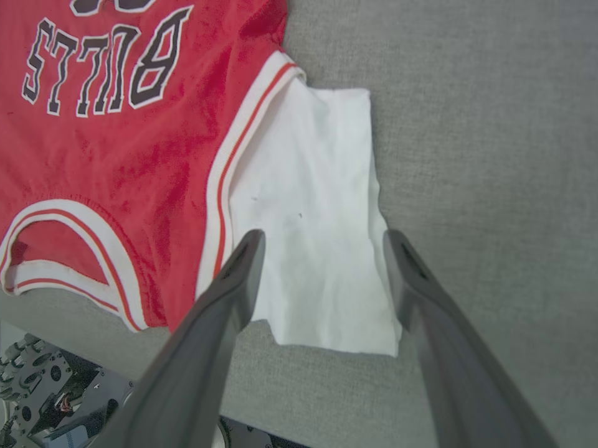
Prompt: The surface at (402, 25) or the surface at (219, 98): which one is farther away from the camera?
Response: the surface at (219, 98)

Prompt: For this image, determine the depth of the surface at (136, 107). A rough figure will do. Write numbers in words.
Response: one hundred eighty-nine millimetres

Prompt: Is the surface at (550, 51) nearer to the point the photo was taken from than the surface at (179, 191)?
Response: yes

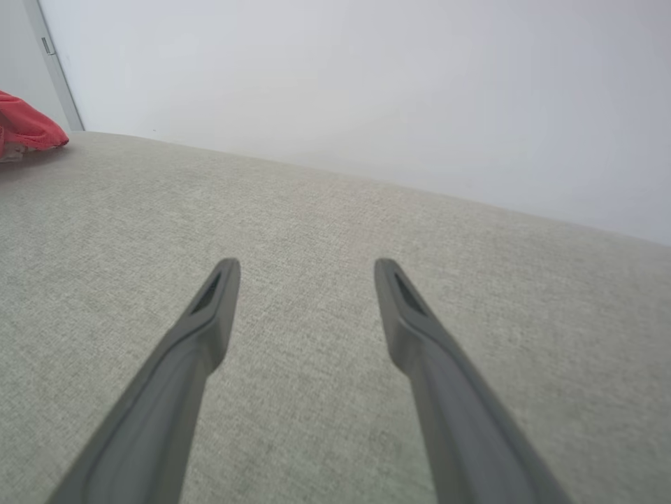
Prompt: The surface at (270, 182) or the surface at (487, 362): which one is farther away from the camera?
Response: the surface at (270, 182)

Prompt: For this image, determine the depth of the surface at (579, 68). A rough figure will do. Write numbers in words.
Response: three hundred eighty-one millimetres

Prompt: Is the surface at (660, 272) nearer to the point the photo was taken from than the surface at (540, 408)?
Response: no

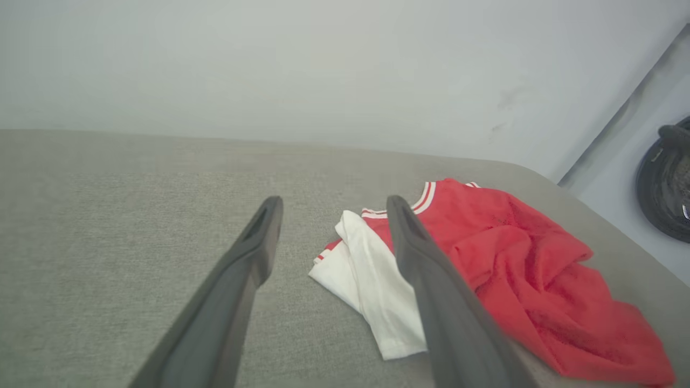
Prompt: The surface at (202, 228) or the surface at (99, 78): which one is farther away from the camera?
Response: the surface at (99, 78)

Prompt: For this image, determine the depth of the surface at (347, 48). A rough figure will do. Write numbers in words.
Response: five hundred thirty-two millimetres

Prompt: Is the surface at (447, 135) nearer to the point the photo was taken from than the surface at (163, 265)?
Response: no

